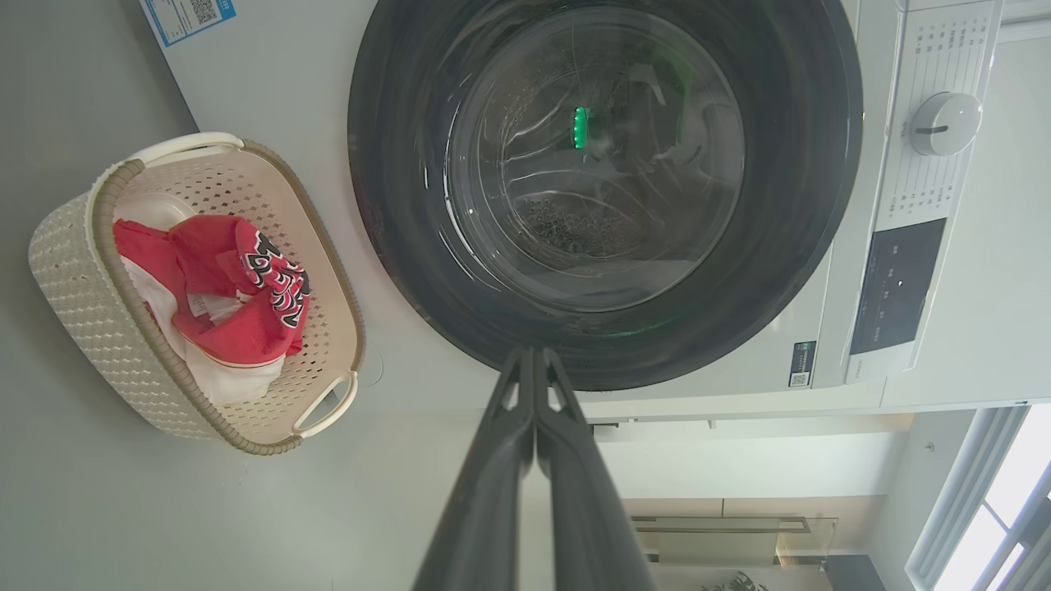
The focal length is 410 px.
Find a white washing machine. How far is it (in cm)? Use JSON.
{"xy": [636, 183], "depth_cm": 42.7}
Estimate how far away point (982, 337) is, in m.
0.40
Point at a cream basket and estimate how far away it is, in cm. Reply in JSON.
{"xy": [209, 169], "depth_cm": 37.6}
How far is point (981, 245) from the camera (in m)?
0.36
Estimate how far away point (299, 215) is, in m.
0.45
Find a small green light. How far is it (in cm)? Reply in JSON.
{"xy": [581, 112], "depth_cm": 41.1}
